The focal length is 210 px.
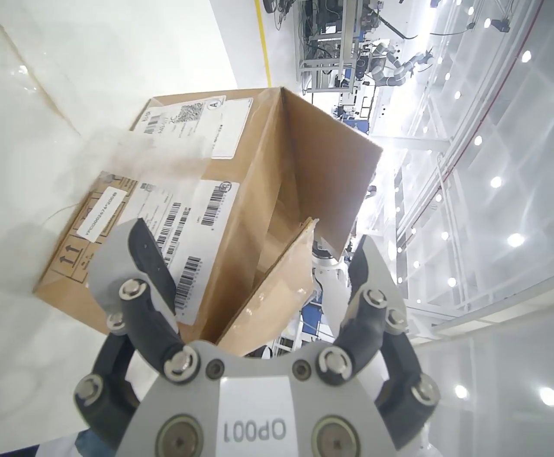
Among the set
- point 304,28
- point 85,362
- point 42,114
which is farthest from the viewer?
point 304,28

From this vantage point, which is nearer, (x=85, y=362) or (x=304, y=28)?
(x=85, y=362)

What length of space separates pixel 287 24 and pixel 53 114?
3222 millimetres

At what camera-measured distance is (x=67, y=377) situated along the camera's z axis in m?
0.188

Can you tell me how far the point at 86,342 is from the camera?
0.205m

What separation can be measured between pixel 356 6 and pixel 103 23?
381.9cm

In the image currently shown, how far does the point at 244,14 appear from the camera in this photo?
58.44 inches

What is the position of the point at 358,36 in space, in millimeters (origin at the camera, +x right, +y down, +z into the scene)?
(1340, -2646, 2736)

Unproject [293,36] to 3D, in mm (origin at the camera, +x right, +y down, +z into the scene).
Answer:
(404, -2512, 2635)

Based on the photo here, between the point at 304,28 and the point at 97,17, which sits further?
the point at 304,28

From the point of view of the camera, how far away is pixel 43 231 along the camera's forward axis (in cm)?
16.3

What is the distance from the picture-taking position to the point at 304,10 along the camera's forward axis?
2.776 m

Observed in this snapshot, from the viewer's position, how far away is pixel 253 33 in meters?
1.651

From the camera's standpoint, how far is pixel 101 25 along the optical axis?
17.5 centimetres

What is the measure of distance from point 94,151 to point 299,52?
3.791 metres

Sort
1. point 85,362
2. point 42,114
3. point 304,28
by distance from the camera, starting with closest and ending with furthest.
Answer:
point 42,114, point 85,362, point 304,28

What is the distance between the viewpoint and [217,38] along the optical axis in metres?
0.343

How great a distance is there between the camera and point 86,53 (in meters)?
0.169

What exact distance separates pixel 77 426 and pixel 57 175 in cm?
26.9

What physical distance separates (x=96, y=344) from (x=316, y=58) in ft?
13.995

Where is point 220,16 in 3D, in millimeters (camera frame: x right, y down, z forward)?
(-270, -1323, 1234)

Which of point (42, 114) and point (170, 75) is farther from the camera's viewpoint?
point (170, 75)

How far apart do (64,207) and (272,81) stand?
257.0 centimetres
